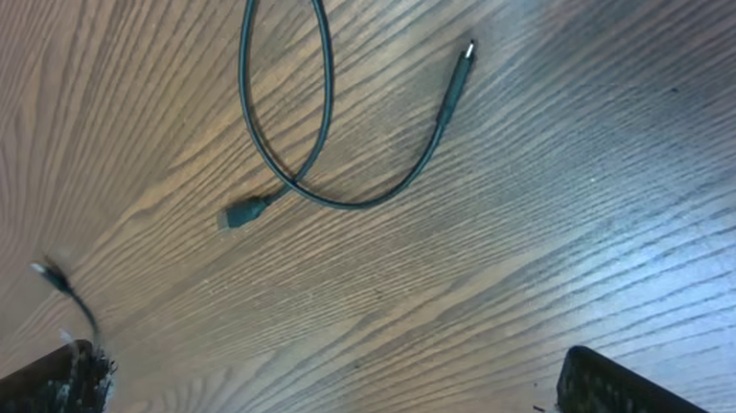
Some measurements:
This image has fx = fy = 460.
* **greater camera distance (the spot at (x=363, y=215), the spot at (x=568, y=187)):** the spot at (x=363, y=215)
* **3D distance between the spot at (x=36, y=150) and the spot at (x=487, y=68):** 37.3 cm
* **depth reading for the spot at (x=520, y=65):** 20.8 cm
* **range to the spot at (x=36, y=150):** 37.1 cm
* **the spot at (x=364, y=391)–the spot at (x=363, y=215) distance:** 15.9 cm
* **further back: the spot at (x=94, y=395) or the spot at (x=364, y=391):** the spot at (x=364, y=391)
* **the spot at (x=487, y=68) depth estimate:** 21.3 cm
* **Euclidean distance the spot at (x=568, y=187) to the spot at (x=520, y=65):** 6.3 cm
